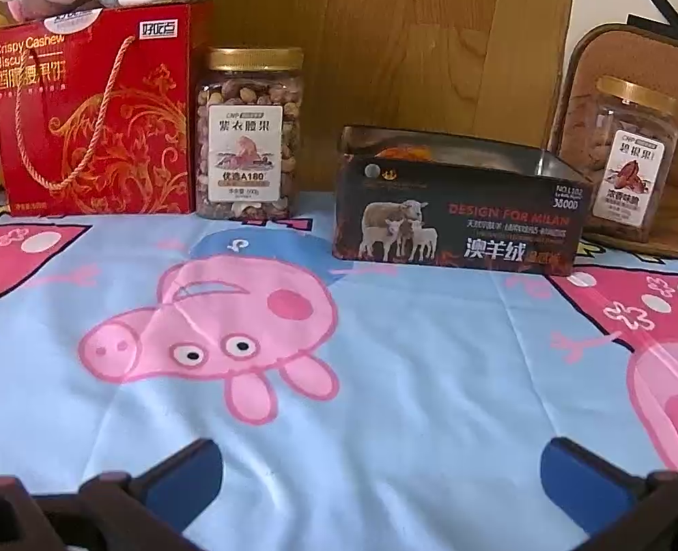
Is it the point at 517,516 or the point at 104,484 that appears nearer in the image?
the point at 104,484

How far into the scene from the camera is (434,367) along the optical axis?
10.98 inches

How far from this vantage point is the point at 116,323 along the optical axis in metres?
0.295

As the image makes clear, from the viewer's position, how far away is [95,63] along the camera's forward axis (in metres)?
0.370

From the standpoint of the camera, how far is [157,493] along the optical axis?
95 millimetres

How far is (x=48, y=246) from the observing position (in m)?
0.378

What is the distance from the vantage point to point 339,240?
37.7 centimetres

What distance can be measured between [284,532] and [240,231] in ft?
0.902

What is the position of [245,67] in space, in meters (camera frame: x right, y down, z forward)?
(-0.078, -0.169, 0.385)

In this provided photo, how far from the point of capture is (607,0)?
1.470 feet

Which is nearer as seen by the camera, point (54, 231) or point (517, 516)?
point (517, 516)

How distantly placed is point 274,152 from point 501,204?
7.39 inches

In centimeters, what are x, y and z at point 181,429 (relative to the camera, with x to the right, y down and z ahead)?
(-7.6, 7.2, 22.8)

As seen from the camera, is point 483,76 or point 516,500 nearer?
point 516,500

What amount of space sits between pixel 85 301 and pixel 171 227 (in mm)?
122

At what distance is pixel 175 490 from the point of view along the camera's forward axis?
0.103 metres

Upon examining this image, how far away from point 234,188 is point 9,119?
236 millimetres

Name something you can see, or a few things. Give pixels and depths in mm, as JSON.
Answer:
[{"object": "cashew jar", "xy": [250, 136], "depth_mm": 405}, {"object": "pecan jar", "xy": [629, 160], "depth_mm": 432}, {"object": "open black box", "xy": [458, 211], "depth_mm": 364}, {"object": "red biscuit gift box", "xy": [96, 112], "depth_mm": 394}, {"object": "Peppa Pig cloth", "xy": [410, 375], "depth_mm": 273}]
